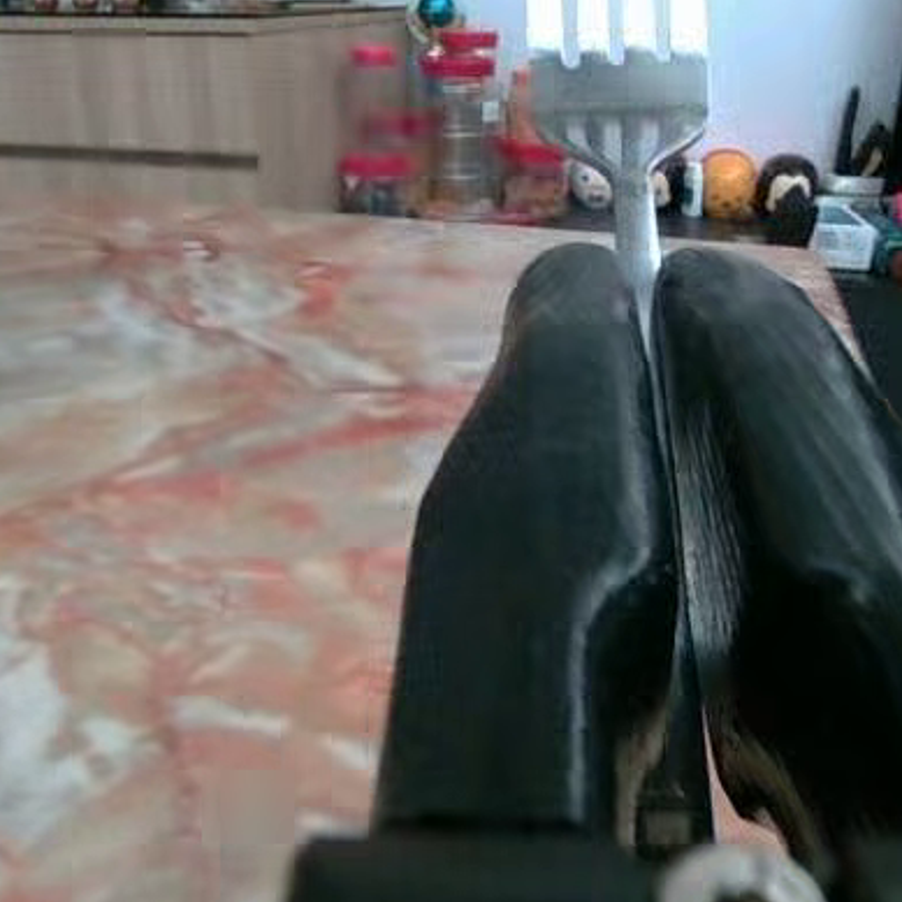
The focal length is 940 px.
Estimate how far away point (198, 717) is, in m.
0.279
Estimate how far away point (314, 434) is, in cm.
45.1
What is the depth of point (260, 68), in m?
1.126
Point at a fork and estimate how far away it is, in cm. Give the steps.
Location: (622, 117)
Edge pixels: (534, 76), (706, 71)
Apparent size = √((706 − 534)² + (76 − 71)²) = 172 px
Real size ≈ 2.1 cm
Distance from the camera = focal length × real size / apparent size = 940 × 2.1 / 172 = 11.5 cm
